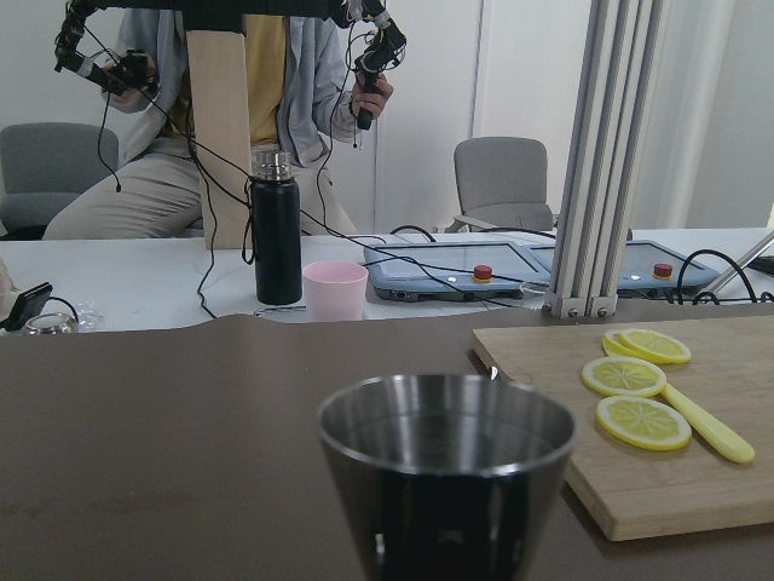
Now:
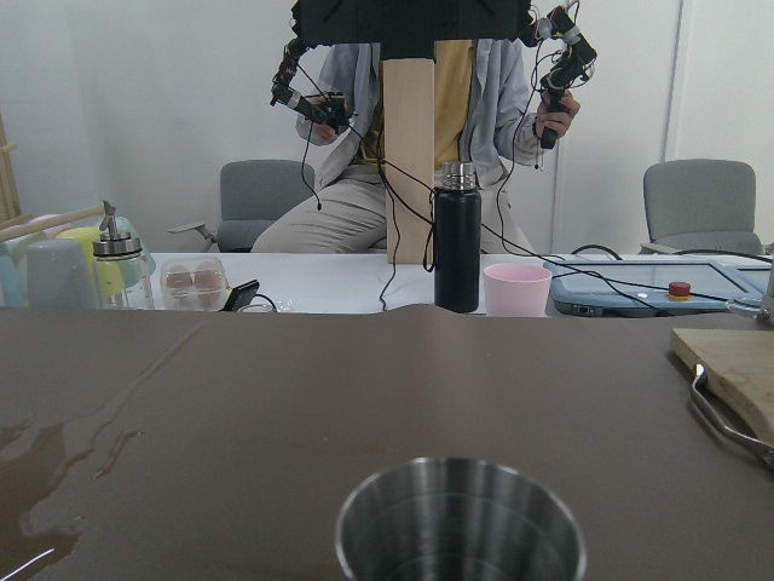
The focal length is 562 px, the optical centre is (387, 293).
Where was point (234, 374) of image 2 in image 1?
[18, 421]
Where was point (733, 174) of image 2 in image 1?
[529, 151]
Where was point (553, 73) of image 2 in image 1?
[366, 55]
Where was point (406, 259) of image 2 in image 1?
[226, 244]
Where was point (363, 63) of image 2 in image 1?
[165, 26]
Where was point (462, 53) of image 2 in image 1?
[275, 24]
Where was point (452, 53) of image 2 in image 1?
[265, 23]
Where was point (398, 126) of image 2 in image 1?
[208, 104]
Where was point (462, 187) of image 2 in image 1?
[278, 177]
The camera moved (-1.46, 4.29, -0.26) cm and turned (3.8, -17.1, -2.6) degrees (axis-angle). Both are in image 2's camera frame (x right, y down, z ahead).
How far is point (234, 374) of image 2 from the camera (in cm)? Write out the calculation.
In image 1: (18, 421)
Lens distortion: small
Without the rotation = (18, 421) rotated by (-3.8, 17.1, 2.6) degrees = (215, 430)
Shift in y = 430 - 374 = 56 px
Pixels from centre = 430 - 293 = 137 px
Depth = (focal length * move down - pixels from centre * move ahead) / shift = (562 * 4.29 - 137 * (-0.26)) / 56 = (2410.98 - (-35.62)) / 56 = 2446.6 / 56 = 43.7 cm
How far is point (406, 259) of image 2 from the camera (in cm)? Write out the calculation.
In image 1: (226, 244)
Lens distortion: small
Without the rotation = (226, 244) rotated by (-3.8, 17.1, 2.6) degrees = (400, 280)
Shift in y = 280 - 259 = 21 px
Pixels from centre = 280 - 293 = -13 px
Depth = (focal length * move down - pixels from centre * move ahead) / shift = (562 * 4.29 - (-13) * (-0.26)) / 21 = (2410.98 - 3.38) / 21 = 2407.6 / 21 = 114.6 cm
